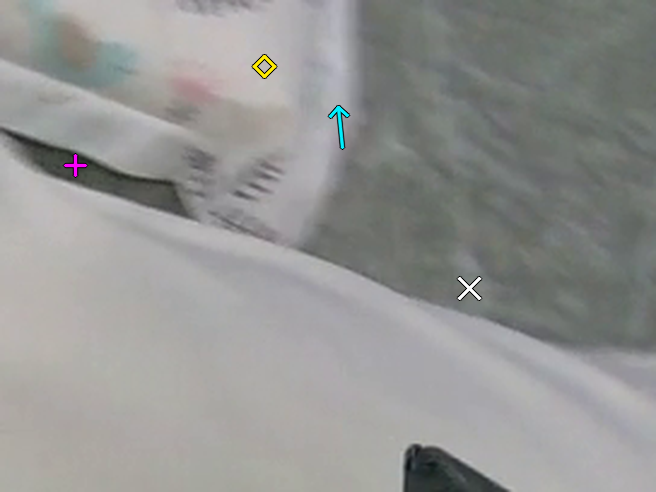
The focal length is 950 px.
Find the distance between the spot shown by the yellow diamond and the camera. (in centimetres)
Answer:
~41.4 centimetres.
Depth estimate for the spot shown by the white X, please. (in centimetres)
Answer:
~54.7 centimetres.
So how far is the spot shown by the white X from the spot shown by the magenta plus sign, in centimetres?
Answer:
~23.1 centimetres.
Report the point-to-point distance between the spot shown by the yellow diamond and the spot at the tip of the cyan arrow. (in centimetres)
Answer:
~6.9 centimetres.
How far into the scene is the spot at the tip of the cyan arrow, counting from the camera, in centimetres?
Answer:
~47.4 centimetres.
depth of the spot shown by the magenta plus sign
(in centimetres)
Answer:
~44.5 centimetres.
